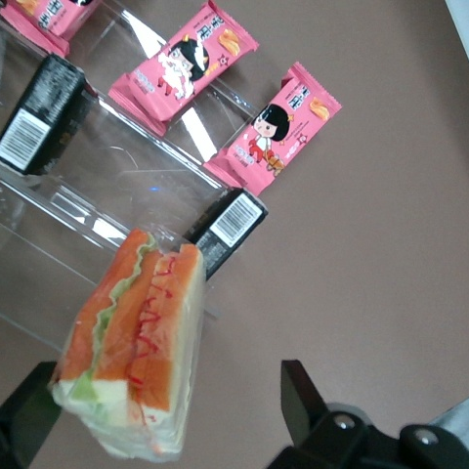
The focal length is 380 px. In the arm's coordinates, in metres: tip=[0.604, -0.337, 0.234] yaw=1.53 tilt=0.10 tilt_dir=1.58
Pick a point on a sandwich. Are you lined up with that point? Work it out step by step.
Sandwich: pixel (135, 351)
Spot straight below the gripper: (174, 364)
Error right in the picture ≈ -0.016 m
Error up in the picture ≈ 0.006 m
Picture right, in the arm's axes = (cos(yaw), sin(yaw)) = (cos(1.53), sin(1.53)) = (0.041, 0.999)
Picture up, in the arm's axes = (-sin(yaw), cos(yaw)) = (-0.999, 0.041)
Move = error right × picture right + error up × picture up = -0.016 × (0.041, 0.999) + 0.006 × (-0.999, 0.041) = (-0.007, -0.016) m
New position = tip + move = (0.604, -0.337) + (-0.007, -0.016) = (0.597, -0.353) m
Distance to move = √((-0.007)² + (-0.016)²) = 0.017 m
Lined up (within 0.02 m)? 0.017 < 0.02, so yes
